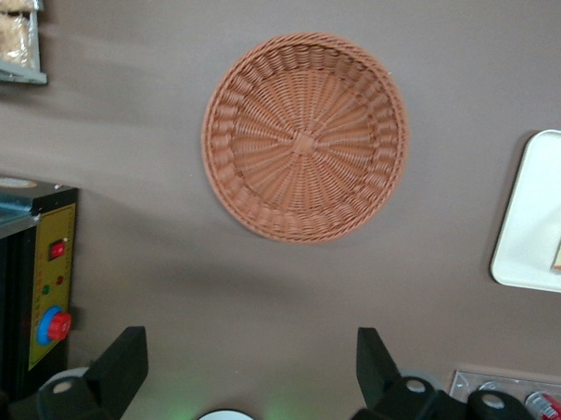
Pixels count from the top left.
Estimate the true distance between pixel 115,95 and pixel 330,222. I need it in centimeters. Leave out the unit. -> 37.7
how much farther is pixel 330,222 compared to pixel 462,414
I need it in centimeters. Leave out the unit. -> 45.6
I'd like the distance from the camera to pixel 190,108. I need it in centimeters. Leave out the unit. -> 54.9
Is pixel 219,166 out past 90 cm from the camera? Return a boolean. -> False
how far is pixel 290,246 from pixel 134,134 in real life
I need it in centimeters. Leave out the unit. -> 30.0
